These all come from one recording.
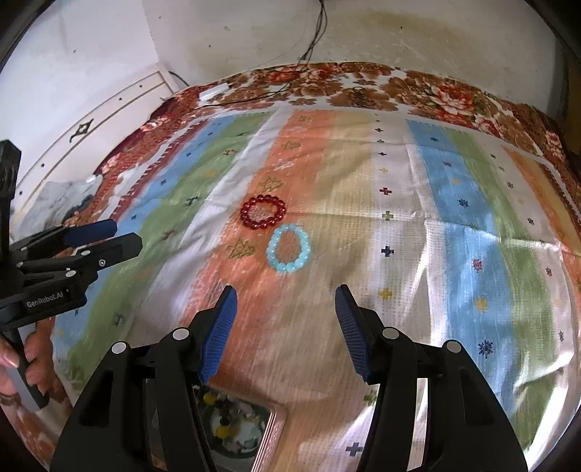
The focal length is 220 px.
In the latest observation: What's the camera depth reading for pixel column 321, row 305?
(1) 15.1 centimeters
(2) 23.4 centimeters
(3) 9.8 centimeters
(2)

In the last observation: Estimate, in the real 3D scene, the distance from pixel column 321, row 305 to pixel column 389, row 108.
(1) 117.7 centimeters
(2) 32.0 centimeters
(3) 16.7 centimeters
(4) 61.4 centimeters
(4)

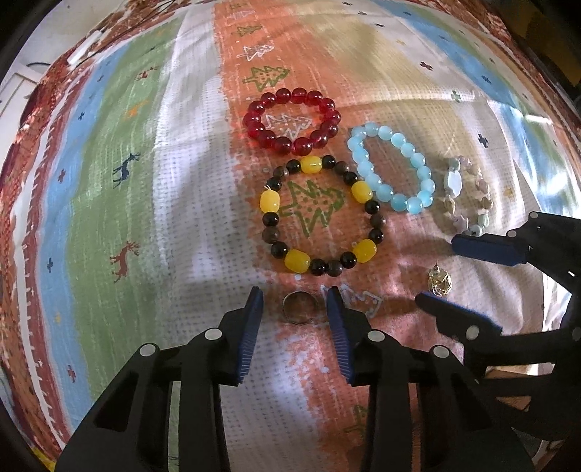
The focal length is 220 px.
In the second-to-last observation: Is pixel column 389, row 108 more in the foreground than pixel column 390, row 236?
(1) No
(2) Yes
(1)

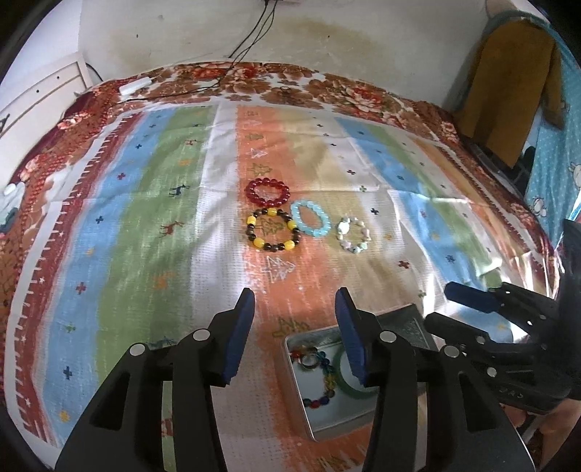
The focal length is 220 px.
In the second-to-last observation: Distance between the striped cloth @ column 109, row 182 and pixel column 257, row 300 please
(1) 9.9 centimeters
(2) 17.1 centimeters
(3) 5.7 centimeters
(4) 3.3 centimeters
(2)

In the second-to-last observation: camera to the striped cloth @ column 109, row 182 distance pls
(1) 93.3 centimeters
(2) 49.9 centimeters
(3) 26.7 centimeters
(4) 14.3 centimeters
(4)

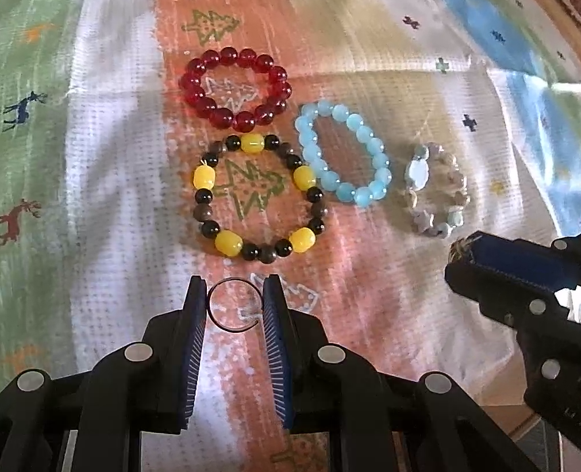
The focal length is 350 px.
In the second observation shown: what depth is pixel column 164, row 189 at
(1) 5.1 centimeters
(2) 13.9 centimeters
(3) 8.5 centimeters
(2)

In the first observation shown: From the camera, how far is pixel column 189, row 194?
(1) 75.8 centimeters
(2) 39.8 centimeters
(2)

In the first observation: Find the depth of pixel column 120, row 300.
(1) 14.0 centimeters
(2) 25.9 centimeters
(2)

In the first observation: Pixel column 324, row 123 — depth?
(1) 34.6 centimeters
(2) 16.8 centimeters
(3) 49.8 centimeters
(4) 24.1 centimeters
(3)

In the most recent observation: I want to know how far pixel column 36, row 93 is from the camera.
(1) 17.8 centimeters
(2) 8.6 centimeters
(1)

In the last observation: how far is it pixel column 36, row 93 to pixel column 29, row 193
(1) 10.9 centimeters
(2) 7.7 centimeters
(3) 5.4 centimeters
(2)

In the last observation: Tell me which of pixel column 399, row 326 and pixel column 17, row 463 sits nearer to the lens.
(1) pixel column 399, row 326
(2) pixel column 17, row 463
(2)

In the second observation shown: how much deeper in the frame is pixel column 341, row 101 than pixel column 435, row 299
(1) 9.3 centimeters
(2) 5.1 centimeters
(2)

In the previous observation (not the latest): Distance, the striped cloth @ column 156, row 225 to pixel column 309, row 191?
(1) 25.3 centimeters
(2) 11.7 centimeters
(1)

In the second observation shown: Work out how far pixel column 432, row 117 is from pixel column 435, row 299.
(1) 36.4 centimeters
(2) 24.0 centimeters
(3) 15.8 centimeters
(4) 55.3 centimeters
(3)

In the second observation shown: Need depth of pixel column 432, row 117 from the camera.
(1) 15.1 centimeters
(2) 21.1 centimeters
(1)

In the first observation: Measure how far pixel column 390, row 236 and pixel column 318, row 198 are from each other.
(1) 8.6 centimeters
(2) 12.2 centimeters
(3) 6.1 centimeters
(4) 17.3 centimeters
(2)

